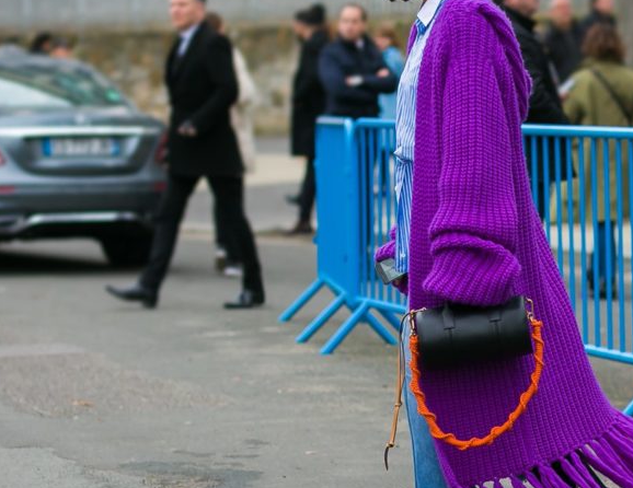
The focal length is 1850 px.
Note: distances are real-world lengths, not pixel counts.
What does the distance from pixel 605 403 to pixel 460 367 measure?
0.53m

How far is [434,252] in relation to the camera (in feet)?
15.9

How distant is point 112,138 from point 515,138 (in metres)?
7.82

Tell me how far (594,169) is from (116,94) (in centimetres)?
626

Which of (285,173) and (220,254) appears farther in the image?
(285,173)

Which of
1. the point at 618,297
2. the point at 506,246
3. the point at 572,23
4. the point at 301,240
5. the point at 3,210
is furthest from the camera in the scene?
the point at 572,23

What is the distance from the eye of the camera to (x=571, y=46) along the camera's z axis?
1618cm

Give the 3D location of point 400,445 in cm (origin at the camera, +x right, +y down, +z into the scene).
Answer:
(32, 76, 700)

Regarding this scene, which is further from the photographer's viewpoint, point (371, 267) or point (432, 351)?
point (371, 267)

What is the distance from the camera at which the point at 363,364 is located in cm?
875

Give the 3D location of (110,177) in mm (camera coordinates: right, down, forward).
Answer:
(-1384, -444, 12444)

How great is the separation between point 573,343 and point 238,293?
640cm

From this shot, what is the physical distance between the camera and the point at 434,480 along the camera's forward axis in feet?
16.9

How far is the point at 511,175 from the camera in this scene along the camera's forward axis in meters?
4.91

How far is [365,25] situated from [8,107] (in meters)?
2.88

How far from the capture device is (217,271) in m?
12.7

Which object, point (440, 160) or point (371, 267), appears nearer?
point (440, 160)

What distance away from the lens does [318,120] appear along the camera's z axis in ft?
32.3

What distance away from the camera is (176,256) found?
1372cm

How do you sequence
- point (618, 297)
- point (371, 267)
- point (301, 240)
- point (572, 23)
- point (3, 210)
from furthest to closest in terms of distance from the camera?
point (572, 23) > point (301, 240) > point (3, 210) > point (371, 267) > point (618, 297)

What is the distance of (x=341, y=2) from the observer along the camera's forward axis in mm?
27824

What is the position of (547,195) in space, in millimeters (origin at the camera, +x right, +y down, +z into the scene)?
(995, -210, 7980)

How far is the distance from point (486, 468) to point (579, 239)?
121 inches
